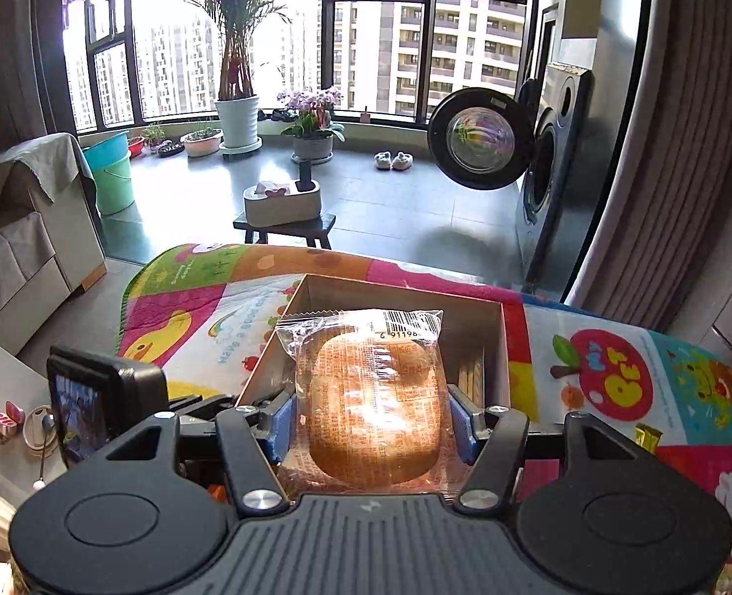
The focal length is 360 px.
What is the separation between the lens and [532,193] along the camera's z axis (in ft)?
4.879

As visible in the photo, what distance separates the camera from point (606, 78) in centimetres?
69.5

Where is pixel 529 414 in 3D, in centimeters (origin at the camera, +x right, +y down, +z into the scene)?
(15.9, 11.3, 32.3)

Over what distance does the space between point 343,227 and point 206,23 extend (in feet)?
7.580

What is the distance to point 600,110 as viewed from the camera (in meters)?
0.756

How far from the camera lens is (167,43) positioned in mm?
2355

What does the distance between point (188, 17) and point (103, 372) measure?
3.419 metres

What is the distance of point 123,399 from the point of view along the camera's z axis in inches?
5.13

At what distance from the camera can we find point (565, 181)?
3.462 feet

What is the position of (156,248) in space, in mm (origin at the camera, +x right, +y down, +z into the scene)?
(-981, -230, 1527)

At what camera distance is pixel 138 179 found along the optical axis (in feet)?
7.297

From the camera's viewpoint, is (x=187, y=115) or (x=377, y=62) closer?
(x=377, y=62)

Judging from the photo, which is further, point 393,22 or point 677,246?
point 393,22

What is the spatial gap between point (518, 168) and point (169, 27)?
10.094 feet

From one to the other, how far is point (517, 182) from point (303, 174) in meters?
1.440

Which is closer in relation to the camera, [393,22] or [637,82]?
[637,82]

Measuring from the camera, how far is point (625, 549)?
0.116 ft

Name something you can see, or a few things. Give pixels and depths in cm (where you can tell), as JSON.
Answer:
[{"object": "open cardboard box", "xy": [495, 326], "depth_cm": 34.1}, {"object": "wrapped bun", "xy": [374, 405]}]
